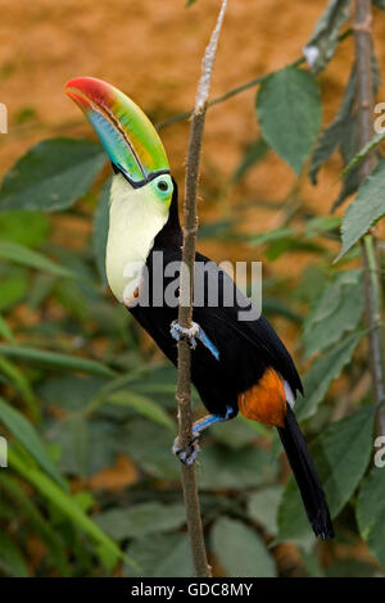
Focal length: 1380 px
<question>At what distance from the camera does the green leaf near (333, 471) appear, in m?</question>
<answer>about 1.44 meters</answer>
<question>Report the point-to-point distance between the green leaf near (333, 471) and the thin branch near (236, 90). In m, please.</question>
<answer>about 0.42 meters</answer>
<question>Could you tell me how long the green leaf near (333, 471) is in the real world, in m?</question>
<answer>about 0.17 meters</answer>
